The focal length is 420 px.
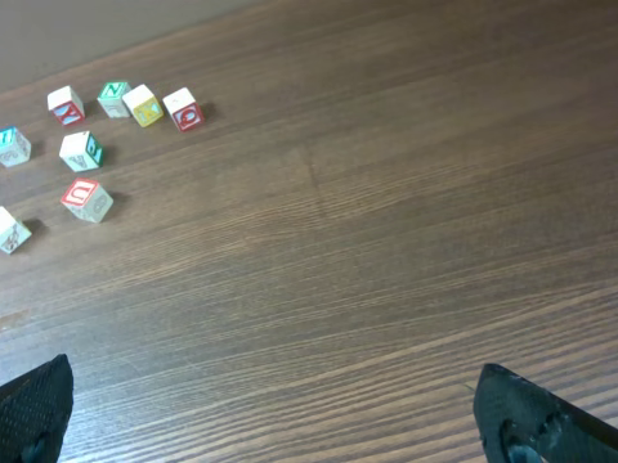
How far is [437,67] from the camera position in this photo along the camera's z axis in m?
0.451

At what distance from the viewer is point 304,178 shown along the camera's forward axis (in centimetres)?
39.8

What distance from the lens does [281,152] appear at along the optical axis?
0.420 meters

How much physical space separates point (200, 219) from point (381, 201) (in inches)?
6.61

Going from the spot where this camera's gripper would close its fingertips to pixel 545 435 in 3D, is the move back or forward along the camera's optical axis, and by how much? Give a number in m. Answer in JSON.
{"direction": "back", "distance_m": 0.019}

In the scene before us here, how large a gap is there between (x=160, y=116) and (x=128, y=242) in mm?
169

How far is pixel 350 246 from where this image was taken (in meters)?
0.353

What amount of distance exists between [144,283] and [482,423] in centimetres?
32.3

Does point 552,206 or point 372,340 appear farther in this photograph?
point 552,206

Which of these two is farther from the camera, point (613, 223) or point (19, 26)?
point (19, 26)

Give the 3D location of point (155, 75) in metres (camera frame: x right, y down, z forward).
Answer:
(-0.198, -0.202, 0.521)

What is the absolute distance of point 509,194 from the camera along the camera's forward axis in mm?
360

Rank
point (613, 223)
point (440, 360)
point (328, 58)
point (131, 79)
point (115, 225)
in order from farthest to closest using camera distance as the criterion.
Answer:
point (131, 79) → point (328, 58) → point (115, 225) → point (613, 223) → point (440, 360)

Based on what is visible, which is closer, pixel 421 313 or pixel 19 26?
pixel 421 313

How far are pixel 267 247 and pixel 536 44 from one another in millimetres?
353

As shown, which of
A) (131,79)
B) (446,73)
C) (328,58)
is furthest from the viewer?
(131,79)

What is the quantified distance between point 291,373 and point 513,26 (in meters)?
0.434

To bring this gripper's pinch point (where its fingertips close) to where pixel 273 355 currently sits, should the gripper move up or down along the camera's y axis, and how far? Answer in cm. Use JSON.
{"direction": "down", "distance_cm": 5.9}

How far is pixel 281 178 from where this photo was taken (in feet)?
1.320

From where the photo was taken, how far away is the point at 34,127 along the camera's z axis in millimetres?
503

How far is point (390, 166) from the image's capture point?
15.38 inches

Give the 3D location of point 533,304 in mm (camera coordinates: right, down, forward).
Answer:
(159, 52, 310)

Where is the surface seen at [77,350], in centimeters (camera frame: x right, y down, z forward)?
(-19.5, 10.1, 33.5)

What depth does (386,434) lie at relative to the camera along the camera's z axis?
27.7 cm

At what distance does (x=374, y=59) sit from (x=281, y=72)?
106mm

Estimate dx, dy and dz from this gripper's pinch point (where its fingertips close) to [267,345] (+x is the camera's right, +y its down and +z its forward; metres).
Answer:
(-0.024, 0.053, 0.224)

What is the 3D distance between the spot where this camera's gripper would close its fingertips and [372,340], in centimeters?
22.7
